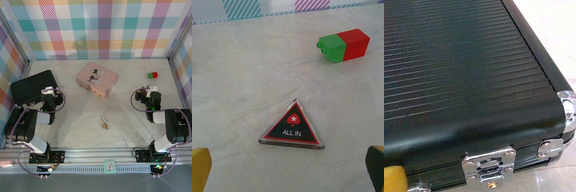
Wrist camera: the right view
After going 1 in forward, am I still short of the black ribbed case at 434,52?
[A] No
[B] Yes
B
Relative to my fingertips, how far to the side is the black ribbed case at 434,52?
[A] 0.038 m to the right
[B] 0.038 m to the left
B
